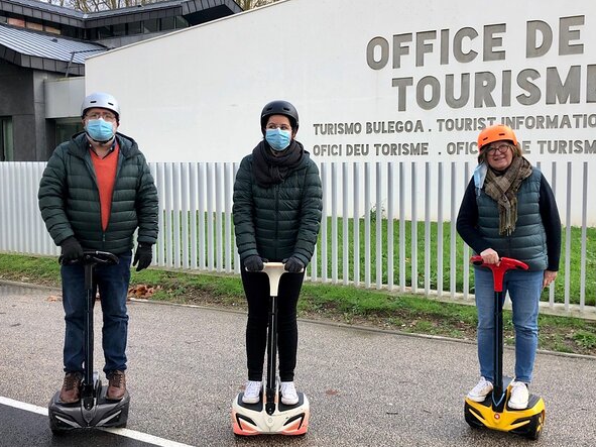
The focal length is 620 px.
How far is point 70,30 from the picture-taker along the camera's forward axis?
2762cm

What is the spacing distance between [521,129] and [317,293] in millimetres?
6257

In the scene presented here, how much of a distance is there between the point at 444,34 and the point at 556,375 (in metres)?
8.71

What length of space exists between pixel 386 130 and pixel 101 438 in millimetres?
9914

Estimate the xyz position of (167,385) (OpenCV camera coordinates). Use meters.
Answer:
(-0.95, 1.19, 4.56)

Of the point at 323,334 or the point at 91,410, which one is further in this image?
the point at 323,334

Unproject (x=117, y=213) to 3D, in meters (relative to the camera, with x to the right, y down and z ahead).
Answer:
(-1.12, -0.06, 3.86)

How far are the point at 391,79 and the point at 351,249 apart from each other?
17.8 feet

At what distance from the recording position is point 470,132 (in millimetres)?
11783

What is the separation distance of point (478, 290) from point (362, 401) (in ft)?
3.72

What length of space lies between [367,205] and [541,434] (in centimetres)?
413

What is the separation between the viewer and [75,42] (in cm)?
2432

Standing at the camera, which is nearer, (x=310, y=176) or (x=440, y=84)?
(x=310, y=176)

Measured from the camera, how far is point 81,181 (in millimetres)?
3780

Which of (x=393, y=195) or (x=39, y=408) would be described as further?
(x=393, y=195)

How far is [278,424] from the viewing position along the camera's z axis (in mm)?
3581

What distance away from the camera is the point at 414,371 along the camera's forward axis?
15.9 ft

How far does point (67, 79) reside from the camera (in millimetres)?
18868

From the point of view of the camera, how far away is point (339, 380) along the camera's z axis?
4657 mm

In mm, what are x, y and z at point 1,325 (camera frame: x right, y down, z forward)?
(-3019, 1038, 6372)

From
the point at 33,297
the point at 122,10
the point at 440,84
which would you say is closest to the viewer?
the point at 33,297

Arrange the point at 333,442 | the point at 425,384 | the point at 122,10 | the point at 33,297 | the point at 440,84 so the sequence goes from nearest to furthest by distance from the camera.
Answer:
1. the point at 333,442
2. the point at 425,384
3. the point at 33,297
4. the point at 440,84
5. the point at 122,10

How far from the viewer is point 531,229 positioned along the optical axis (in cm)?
361
